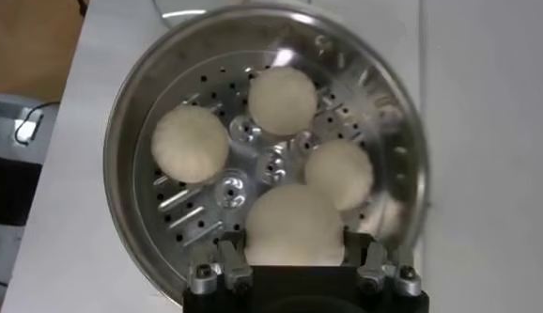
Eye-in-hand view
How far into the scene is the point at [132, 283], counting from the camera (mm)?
Roughly 417 mm.
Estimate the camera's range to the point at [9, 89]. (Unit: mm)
1143 mm or so.
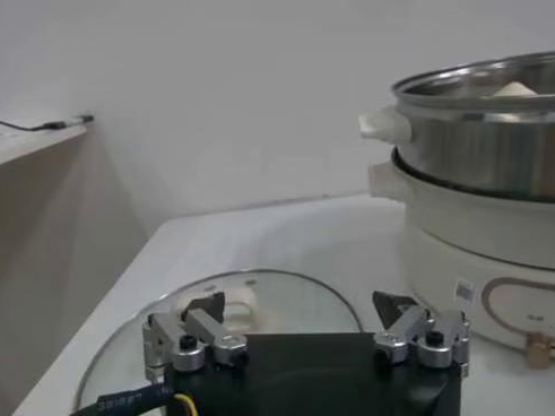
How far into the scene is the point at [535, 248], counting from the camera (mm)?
Roughly 269 mm.
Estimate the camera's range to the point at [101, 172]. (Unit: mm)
725 mm or so.
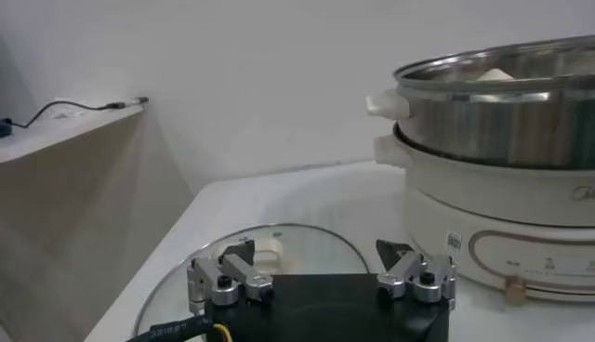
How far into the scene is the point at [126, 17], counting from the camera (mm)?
Roughly 622 mm.
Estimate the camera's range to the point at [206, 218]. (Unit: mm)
574 mm or so.
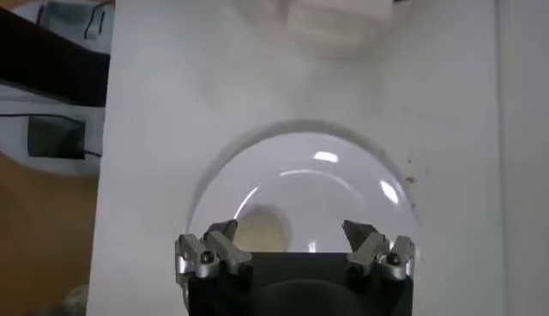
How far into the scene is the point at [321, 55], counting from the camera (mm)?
Roughly 415 mm.
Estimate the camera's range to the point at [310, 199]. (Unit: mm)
389 mm or so.
